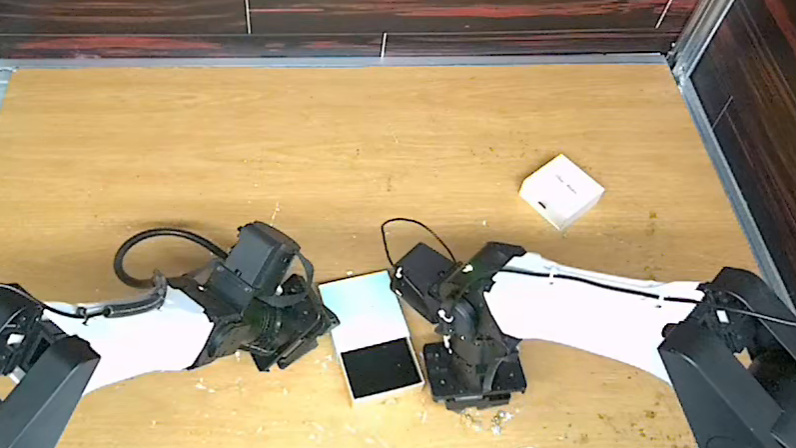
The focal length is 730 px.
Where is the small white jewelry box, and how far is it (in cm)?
(564, 192), 102.6 cm
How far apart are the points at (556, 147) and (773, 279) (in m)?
0.34
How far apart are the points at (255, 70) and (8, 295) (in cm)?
75.8
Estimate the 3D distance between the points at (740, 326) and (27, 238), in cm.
85.3
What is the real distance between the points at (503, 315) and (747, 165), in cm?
68.2
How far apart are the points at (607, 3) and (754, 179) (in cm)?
33.9
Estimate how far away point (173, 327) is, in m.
0.61
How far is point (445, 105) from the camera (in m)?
1.17
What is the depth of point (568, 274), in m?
0.61
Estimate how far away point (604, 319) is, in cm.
54.4
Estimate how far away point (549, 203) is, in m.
1.02
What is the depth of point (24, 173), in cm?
110.1
